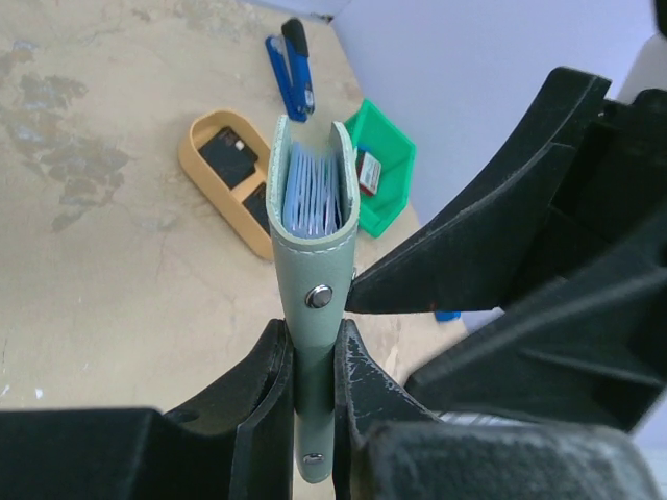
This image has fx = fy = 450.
- Tell me if the point at [57, 102] is farther away than the point at [589, 168]. Reply YES or NO.
= YES
- For this image, determine the depth of the point at [27, 119]. Report lengths in centimeters. Digits only.
= 42.2
- I want to know how far the point at [589, 168] is from the point at [236, 350]. Report lengths in centimeters. Digits only.
= 39.6
- I need the actual distance from the point at [274, 93] to the point at [387, 268], not the on-screen one. Report lengths in centimeters. Digits only.
= 57.7
- Tell me how far into the scene the point at [387, 268] sits, measured from the camera. Report lengths in centimeters. Digits only.
= 15.8
- Who is nearer to the camera, the point at [274, 93] or the point at [236, 350]?
= point at [236, 350]
- How far does the camera sit from the point at [570, 332], in centimeters? Digits only.
= 12.7
